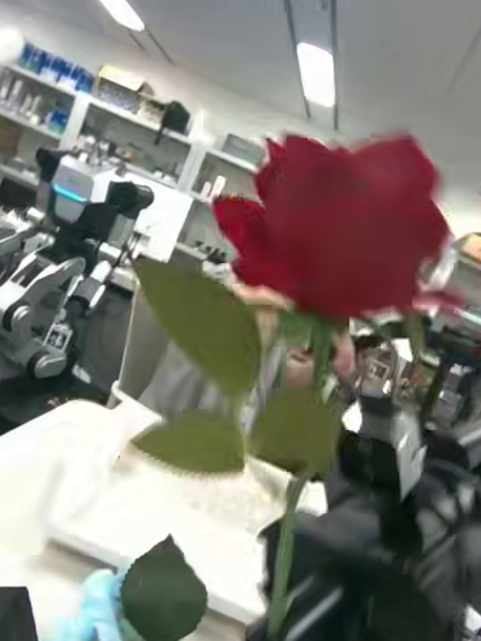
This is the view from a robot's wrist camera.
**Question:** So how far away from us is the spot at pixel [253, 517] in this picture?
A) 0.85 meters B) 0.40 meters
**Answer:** A

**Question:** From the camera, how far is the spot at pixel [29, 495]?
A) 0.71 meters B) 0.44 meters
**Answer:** A

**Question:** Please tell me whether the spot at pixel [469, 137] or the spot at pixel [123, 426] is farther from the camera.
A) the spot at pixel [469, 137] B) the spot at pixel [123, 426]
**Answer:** A

